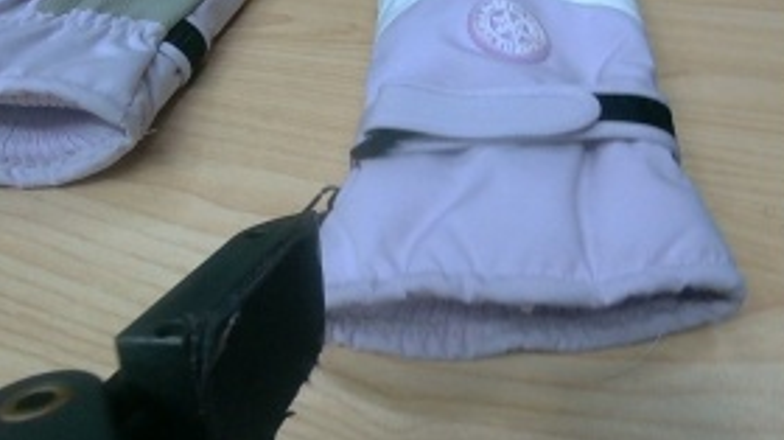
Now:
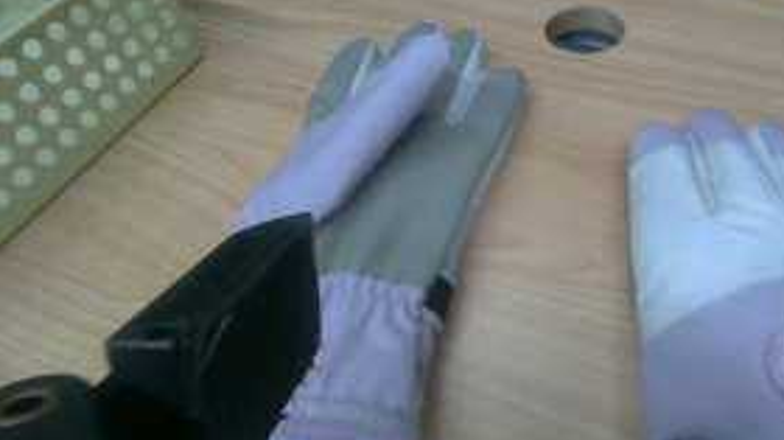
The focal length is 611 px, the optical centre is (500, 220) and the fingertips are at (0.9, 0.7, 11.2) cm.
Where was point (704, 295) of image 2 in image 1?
out of view
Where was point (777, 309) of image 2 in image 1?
out of view
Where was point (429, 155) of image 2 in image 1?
out of view
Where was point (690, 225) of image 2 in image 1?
out of view
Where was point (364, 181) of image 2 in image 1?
out of view
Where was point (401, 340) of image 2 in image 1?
[128, 53]
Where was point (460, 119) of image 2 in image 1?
out of view
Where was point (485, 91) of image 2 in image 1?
out of view
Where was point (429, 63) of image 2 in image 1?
out of view
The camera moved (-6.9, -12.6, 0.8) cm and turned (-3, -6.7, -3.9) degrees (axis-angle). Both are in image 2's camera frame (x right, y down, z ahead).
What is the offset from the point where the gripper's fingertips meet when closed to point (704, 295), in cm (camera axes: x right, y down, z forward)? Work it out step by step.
In image 1: out of view, so can't triangulate
Depth ≈ 21.8 cm
Right of the camera = (x - centre x) · depth / focal length = (704 - 500) · 21.8 / 611 = 7.3 cm
Down from the camera = (y - centre y) · depth / focal length = (295 - 220) · 21.8 / 611 = 2.7 cm
Offset = (right, down, depth) - fingertips = (7.3, 2.7, 21.8) - (0.9, 0.7, 11.2) = (6.4, 2.0, 10.6) cm
Between the fingers? no
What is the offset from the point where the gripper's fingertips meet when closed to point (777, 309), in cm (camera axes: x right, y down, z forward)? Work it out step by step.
In image 1: out of view, so can't triangulate
Depth ≈ 20.9 cm
Right of the camera = (x - centre x) · depth / focal length = (777 - 500) · 20.9 / 611 = 9.5 cm
Down from the camera = (y - centre y) · depth / focal length = (309 - 220) · 20.9 / 611 = 3.0 cm
Offset = (right, down, depth) - fingertips = (9.5, 3.0, 20.9) - (0.9, 0.7, 11.2) = (8.6, 2.3, 9.7) cm
Between the fingers? no
